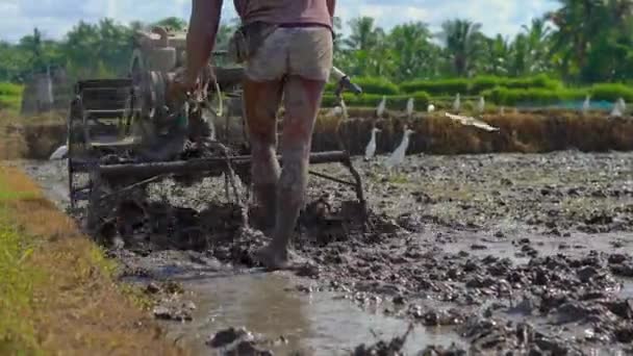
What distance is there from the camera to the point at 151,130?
9203 mm

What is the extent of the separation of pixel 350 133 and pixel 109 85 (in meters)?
17.7

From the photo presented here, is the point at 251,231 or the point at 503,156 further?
the point at 503,156

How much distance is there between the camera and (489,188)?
48.6ft

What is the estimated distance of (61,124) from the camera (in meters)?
28.1

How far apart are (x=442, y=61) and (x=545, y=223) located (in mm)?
60296

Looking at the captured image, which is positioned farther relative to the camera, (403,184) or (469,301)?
(403,184)

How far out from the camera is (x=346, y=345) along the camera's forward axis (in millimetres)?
4723

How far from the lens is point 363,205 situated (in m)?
8.41

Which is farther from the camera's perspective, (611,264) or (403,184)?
(403,184)

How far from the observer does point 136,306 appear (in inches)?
210

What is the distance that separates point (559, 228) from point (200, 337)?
483 centimetres

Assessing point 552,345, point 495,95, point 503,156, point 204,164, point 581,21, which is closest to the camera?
point 552,345

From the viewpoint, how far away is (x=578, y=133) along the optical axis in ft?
97.0

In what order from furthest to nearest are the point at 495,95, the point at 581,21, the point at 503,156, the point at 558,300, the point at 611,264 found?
the point at 581,21 > the point at 495,95 > the point at 503,156 > the point at 611,264 > the point at 558,300

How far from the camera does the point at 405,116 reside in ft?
94.9

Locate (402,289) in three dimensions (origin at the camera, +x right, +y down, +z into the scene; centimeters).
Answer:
(44, 57, 587)

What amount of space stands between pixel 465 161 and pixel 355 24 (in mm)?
49433

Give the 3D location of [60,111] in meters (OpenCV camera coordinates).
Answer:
(-6.78, -1.75, 30.59)

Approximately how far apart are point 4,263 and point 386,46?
66.4 metres

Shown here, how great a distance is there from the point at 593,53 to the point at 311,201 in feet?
181

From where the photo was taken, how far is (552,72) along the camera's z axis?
2596 inches

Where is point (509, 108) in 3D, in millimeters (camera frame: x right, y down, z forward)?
(5572, -1998, 33281)
